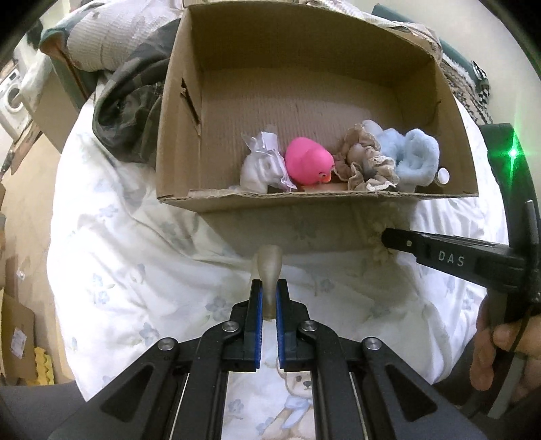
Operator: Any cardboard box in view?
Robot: yes
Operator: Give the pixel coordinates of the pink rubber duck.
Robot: (308,162)
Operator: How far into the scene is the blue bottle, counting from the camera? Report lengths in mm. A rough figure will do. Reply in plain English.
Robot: This photo doesn't show any blue bottle.
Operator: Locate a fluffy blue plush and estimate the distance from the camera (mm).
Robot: (411,157), 150 mm
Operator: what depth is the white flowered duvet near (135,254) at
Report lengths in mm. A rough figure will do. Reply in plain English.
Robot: Looks like 155 mm.
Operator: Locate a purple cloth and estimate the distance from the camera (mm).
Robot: This photo doesn't show any purple cloth.
